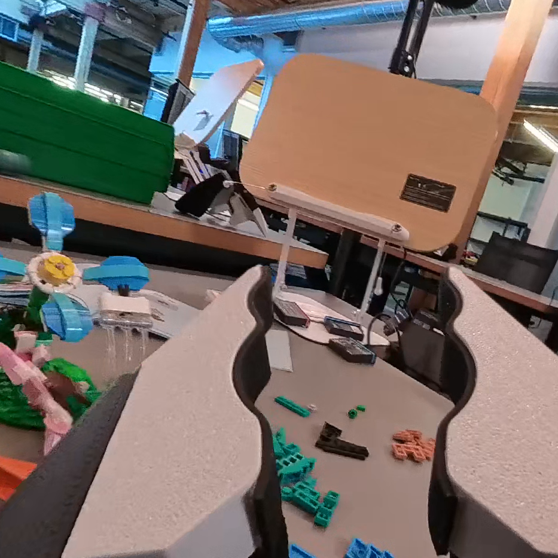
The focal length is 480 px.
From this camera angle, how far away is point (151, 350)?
44.7 cm

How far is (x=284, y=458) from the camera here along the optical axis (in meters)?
0.31

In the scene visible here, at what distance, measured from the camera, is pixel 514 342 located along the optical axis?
0.304 ft

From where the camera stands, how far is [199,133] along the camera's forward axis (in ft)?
3.45

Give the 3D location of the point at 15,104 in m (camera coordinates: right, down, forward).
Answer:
(-0.329, -0.219, 0.709)

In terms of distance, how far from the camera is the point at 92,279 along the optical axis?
13.29 inches

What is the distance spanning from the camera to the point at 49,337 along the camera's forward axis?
35.1cm

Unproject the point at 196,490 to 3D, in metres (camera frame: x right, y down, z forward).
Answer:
(-0.011, 0.032, 0.072)

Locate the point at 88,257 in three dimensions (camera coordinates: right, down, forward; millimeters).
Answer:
(-251, -23, 718)

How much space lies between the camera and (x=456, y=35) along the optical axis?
4.73 m

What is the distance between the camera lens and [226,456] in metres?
0.08

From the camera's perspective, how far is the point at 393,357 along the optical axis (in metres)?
0.69
